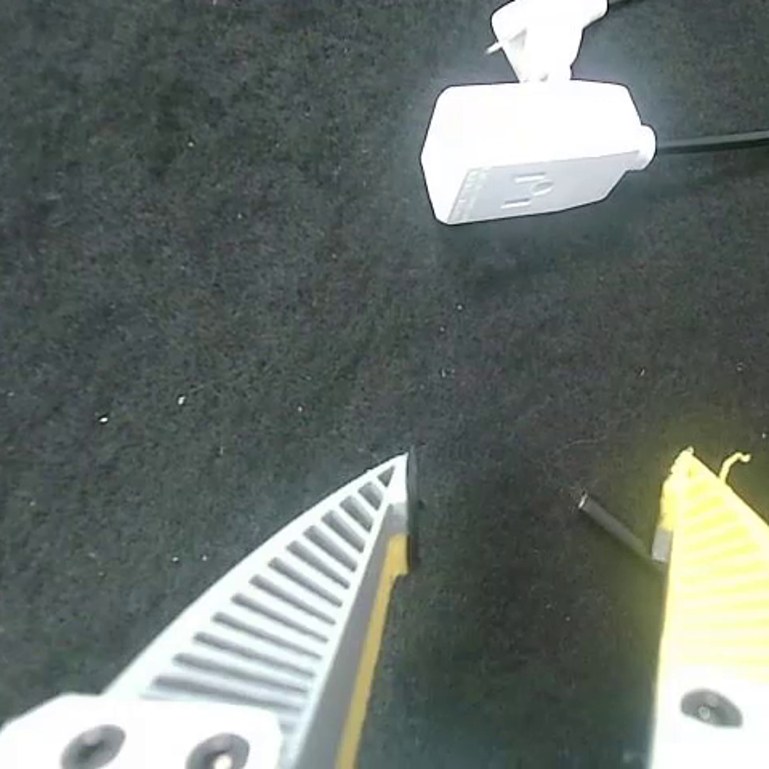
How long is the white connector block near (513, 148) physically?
about 0.059 m
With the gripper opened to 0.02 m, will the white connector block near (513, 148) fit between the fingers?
no
